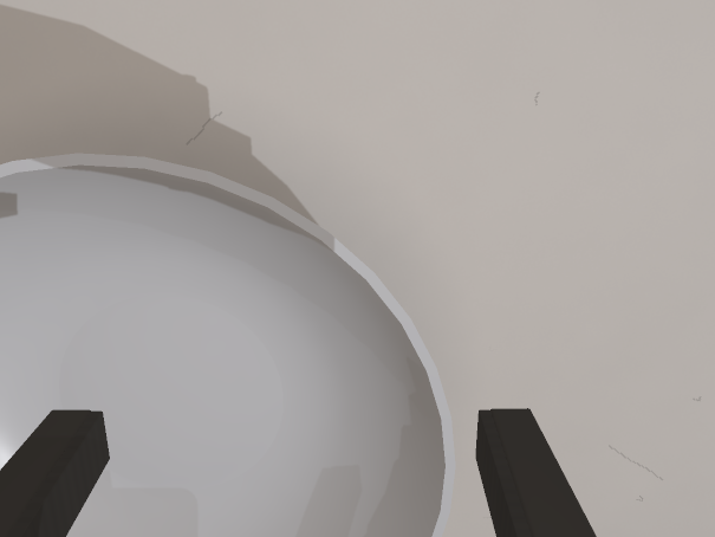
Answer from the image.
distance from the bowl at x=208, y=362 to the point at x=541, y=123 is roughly 138 mm
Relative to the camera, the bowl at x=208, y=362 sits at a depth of 239 mm.
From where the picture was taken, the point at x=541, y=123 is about 215 mm away.
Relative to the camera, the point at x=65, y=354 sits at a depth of 239 mm.
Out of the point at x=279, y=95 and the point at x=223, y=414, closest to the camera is the point at x=279, y=95.
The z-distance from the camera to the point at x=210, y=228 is 209 mm.
